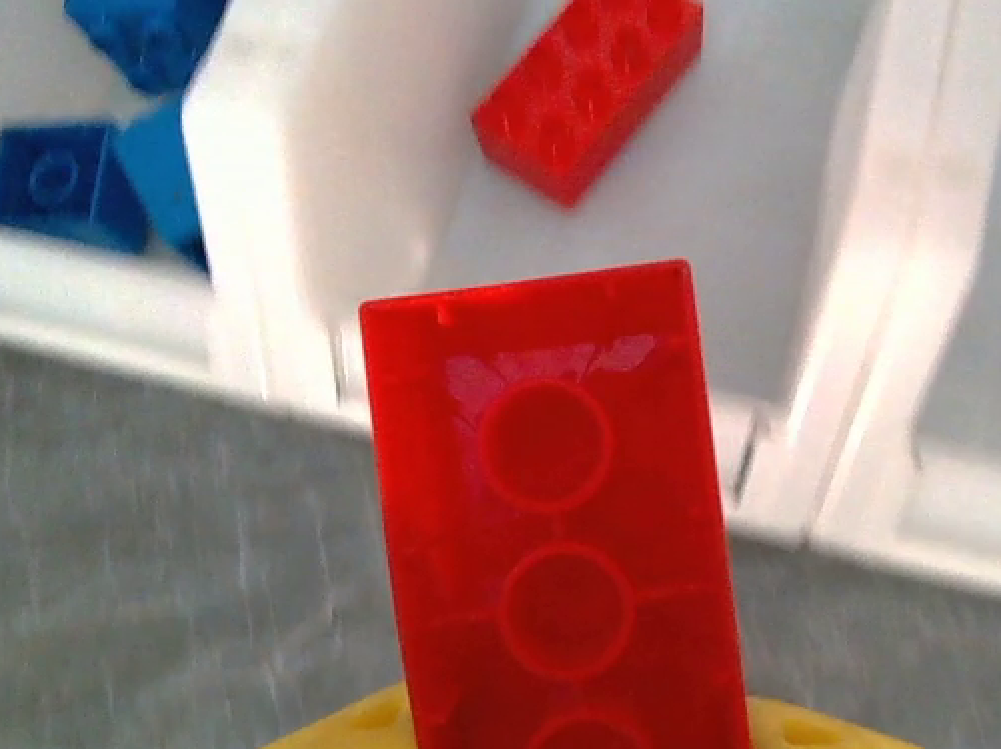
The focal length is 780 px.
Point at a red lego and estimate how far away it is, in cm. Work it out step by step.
Location: (594, 76)
Edges: (542, 36), (643, 121)
Span in the image = √((643 - 542)² + (121 - 36)²) = 132 px
True span ≈ 3.4 cm
Depth = focal length · true span / span in the image = 780 · 3.4 / 132 = 20.1 cm
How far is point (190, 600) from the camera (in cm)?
19.9
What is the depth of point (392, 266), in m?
0.194
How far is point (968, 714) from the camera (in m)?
0.178
